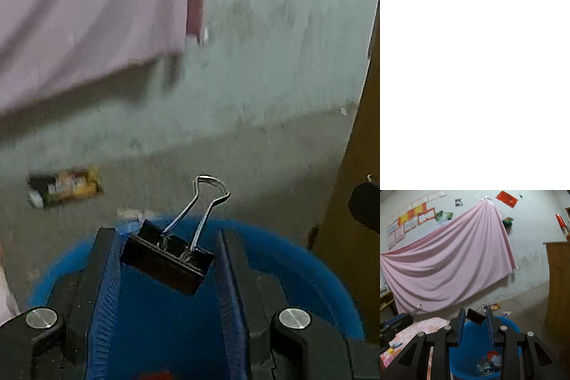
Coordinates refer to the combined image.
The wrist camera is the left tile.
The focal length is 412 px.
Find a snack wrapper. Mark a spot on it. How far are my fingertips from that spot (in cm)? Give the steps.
Where the fingertips would meet: at (162, 243), depth ≈ 13.1 cm
Snack wrapper: at (65, 187), depth ≈ 120.7 cm
Forward = object depth − fingertip depth = 120.7 − 13.1 = 107.6 cm
Right of the fingertips ≈ -29.4 cm
Down from the fingertips ≈ 12.0 cm
Distance = √(forward² + right² + down²) = √(107.6² + (-29.4)² + 12.0²) = 112.2 cm
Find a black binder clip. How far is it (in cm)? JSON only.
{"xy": [166, 264], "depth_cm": 11.6}
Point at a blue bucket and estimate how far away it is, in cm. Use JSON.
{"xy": [322, 291], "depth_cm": 32.5}
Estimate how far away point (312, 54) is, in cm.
171.5
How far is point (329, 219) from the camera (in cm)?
83.9
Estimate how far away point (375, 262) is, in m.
0.731
